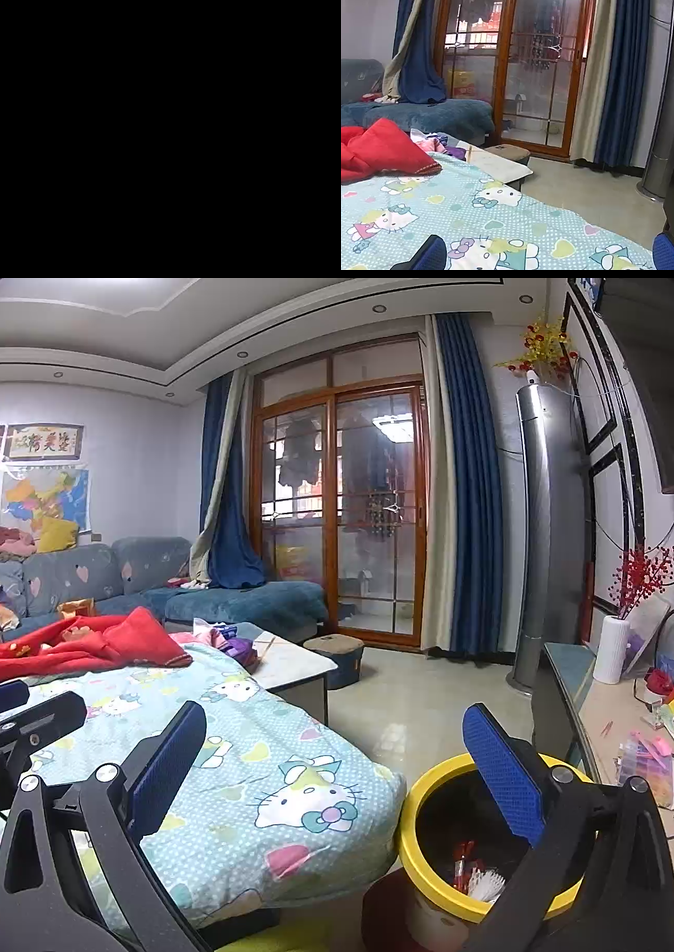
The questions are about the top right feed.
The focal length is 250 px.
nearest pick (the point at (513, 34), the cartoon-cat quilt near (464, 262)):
the cartoon-cat quilt near (464, 262)
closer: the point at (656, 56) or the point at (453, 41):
the point at (656, 56)
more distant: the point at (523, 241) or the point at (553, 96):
the point at (553, 96)
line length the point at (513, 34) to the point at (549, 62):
49 centimetres
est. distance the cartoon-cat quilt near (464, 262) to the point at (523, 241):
9 centimetres
